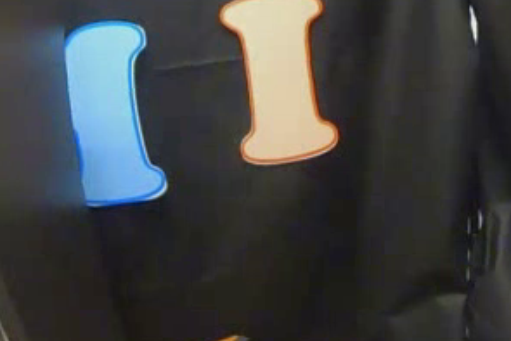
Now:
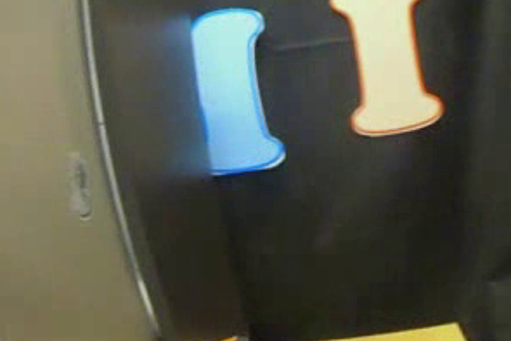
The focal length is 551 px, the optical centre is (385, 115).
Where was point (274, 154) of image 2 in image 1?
[155, 185]
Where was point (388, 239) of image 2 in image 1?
[282, 274]
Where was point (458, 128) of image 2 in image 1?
[354, 156]
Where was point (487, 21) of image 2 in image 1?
[389, 43]
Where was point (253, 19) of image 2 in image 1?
[135, 34]
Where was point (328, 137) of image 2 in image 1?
[214, 165]
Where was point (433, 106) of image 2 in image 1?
[329, 133]
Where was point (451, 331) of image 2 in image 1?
out of view
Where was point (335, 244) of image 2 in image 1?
[225, 281]
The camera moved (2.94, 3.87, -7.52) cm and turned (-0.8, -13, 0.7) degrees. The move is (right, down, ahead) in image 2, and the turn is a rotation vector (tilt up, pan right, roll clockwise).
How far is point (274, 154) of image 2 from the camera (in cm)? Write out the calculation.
In image 1: (155, 185)
Lens distortion: too large to triangulate
Depth ≈ 93.1 cm
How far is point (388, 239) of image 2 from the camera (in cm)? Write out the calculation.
In image 1: (282, 274)
Lens distortion: too large to triangulate
Depth ≈ 103.1 cm
